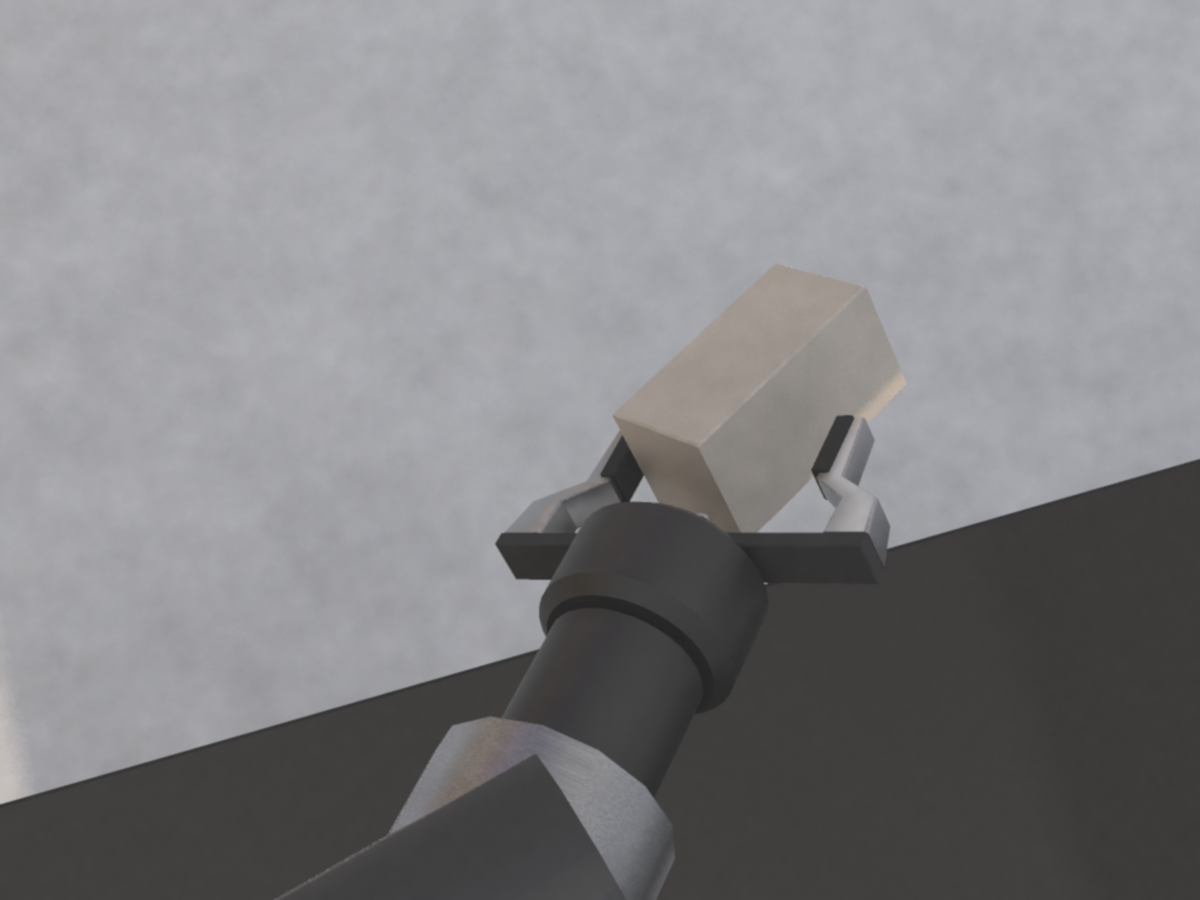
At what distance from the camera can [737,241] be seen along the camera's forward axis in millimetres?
1532

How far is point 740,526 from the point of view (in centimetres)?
68.0

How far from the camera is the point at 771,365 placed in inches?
26.61

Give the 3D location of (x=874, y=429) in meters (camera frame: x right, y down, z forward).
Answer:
(0.196, -0.015, 1.483)

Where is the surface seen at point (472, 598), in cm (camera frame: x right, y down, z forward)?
(-8.9, 10.3, 144.6)

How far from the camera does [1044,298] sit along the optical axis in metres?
1.515

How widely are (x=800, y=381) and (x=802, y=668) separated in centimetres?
15.8

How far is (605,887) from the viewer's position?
516mm

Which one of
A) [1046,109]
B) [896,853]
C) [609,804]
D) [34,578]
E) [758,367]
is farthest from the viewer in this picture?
[1046,109]

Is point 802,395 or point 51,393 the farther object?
point 51,393

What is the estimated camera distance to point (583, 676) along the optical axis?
0.596m

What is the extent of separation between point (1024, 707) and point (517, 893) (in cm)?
33.0

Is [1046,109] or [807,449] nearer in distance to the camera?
[807,449]

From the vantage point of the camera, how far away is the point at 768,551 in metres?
0.632

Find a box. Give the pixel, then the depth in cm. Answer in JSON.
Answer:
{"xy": [760, 397], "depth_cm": 67.1}

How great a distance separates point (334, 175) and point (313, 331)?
0.414 ft

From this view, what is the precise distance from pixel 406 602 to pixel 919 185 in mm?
490

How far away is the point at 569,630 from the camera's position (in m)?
0.612
